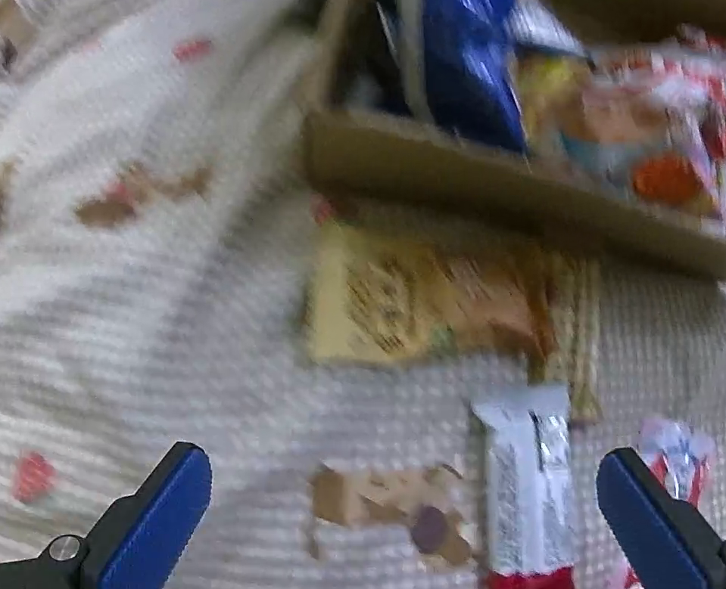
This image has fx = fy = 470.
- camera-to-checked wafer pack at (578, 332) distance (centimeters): 19.9
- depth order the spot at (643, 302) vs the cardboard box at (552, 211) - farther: spot at (643, 302)
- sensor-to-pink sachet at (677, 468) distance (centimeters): 18.5
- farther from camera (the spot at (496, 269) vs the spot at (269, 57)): spot at (269, 57)
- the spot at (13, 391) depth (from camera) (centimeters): 15.9
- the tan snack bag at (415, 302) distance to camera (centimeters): 19.3
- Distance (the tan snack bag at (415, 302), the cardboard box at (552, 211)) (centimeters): 7.1
